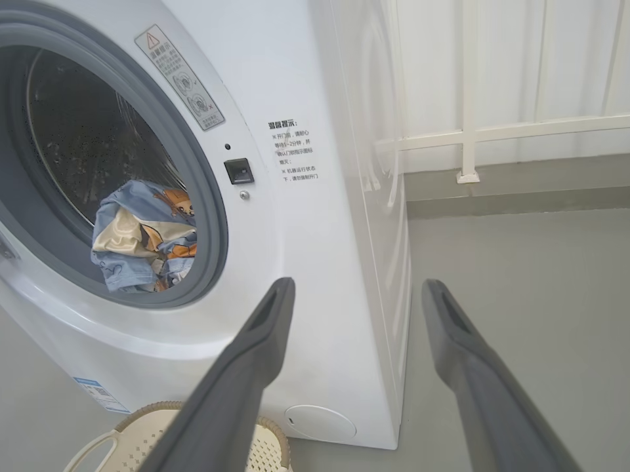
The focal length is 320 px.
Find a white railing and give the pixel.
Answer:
(467, 132)

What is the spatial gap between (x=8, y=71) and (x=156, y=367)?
0.408 m

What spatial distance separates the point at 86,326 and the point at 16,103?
1.019 ft

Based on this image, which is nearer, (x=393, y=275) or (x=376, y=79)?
(x=376, y=79)

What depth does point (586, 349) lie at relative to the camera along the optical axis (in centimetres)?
52.2

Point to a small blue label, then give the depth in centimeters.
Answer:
(101, 393), 62.3 centimeters

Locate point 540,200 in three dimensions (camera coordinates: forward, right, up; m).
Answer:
(0.924, 0.696, 0.111)

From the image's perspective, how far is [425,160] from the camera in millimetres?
1209

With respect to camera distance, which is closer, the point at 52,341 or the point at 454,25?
the point at 52,341

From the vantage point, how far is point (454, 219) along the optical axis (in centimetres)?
101.1

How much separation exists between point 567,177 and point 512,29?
18.66 inches

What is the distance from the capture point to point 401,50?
3.280 ft

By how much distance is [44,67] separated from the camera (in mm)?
417

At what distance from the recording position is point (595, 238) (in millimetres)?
763

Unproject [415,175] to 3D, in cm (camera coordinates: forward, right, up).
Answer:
(123.7, 39.5, 23.7)

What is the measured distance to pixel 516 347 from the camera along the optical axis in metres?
0.570

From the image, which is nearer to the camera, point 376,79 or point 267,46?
point 267,46

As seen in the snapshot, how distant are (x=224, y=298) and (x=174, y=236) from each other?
0.110 m

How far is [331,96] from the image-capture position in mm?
237
